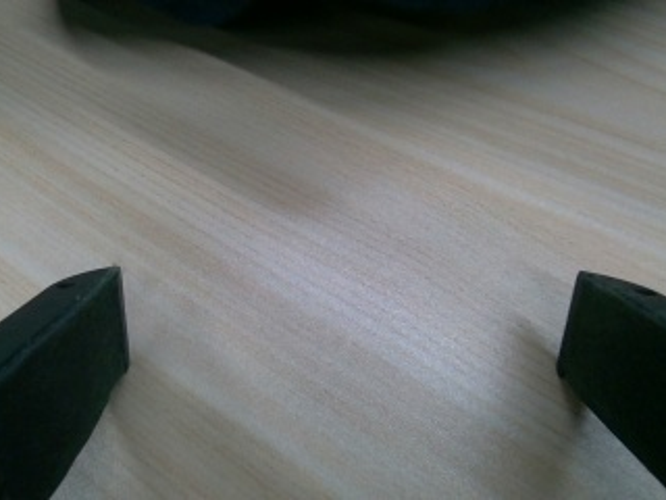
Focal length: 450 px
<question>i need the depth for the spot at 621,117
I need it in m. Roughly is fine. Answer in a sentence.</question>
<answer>The camera sees the spot at 621,117 at a depth of 0.14 meters.</answer>
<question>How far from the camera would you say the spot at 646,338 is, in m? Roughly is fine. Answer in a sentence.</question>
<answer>Seen from the camera, the spot at 646,338 lies at a depth of 0.07 meters.</answer>
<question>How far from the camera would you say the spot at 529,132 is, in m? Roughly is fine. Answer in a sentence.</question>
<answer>From where the picture was taken, the spot at 529,132 is about 0.13 meters away.</answer>
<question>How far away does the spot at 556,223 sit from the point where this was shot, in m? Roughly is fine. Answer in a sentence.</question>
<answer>The camera's distance to the spot at 556,223 comes out to 0.12 meters.</answer>
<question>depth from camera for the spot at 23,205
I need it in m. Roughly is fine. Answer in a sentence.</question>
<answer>The image puts the spot at 23,205 at a depth of 0.11 meters.</answer>
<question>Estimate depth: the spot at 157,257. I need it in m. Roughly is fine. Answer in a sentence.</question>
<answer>The depth of the spot at 157,257 is 0.11 meters.</answer>
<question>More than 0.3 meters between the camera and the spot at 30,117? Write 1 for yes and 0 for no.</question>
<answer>0</answer>
